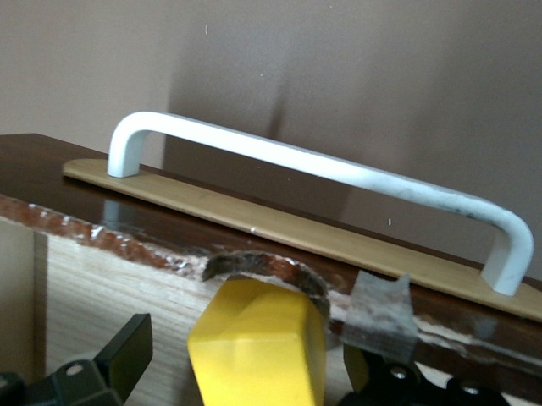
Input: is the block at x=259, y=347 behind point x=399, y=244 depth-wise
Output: nope
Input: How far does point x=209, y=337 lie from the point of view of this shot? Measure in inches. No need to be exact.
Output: 5 in
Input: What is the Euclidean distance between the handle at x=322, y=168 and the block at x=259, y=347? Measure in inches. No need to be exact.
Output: 3 in
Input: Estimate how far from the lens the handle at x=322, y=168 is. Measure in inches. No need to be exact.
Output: 5 in
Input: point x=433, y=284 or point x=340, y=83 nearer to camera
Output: point x=433, y=284
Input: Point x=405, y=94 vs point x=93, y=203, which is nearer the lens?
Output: point x=93, y=203
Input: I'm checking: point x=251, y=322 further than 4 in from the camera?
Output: yep
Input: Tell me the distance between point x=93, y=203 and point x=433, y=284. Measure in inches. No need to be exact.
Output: 5 in
